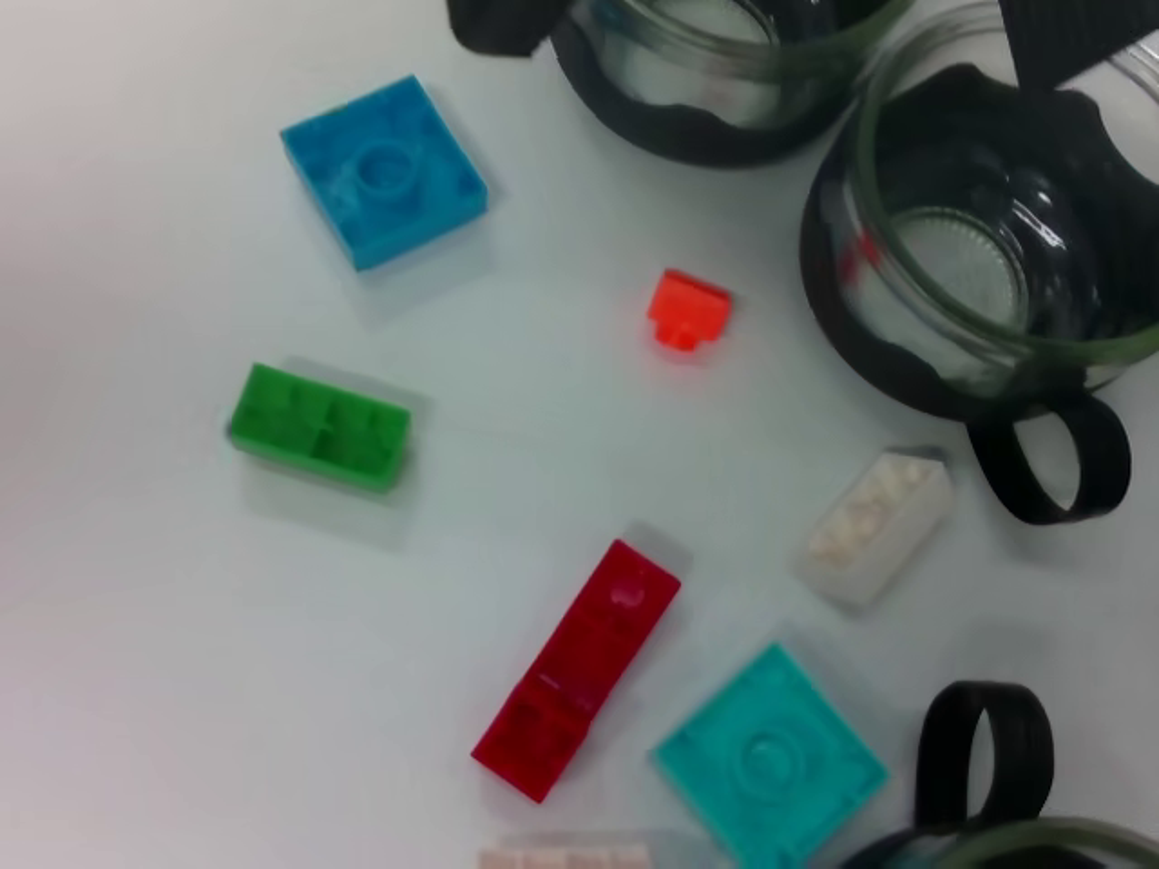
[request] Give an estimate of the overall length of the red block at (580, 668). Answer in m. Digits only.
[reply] 0.048
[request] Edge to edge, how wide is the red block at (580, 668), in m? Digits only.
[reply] 0.015
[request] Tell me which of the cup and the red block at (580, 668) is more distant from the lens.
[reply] cup
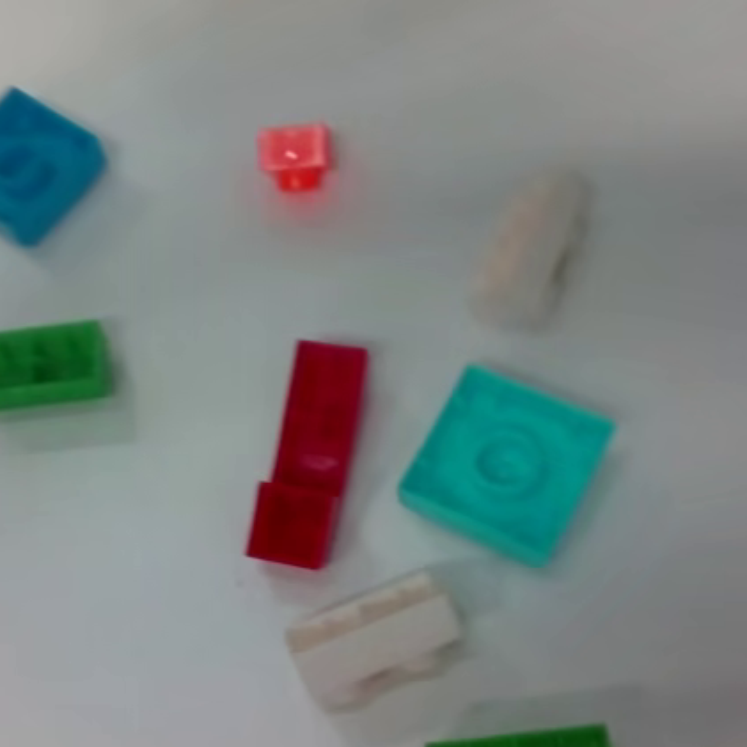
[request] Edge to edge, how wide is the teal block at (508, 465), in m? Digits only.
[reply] 0.032
